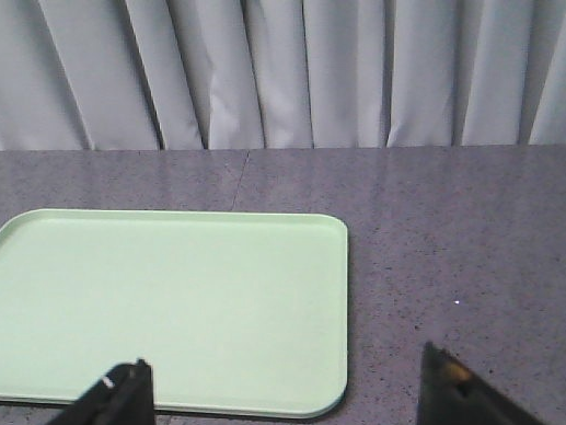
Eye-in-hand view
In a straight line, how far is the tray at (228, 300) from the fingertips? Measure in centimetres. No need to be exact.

From the fingertips, the distance to the tray at (228, 300) comes to 37cm.

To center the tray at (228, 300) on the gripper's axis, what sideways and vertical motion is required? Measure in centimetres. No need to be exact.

Aligning the claw with the tray at (228, 300) in the gripper's own frame takes 5cm left and 14cm down.

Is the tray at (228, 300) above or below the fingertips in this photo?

The tray at (228, 300) appears above the fingertips in the photo.

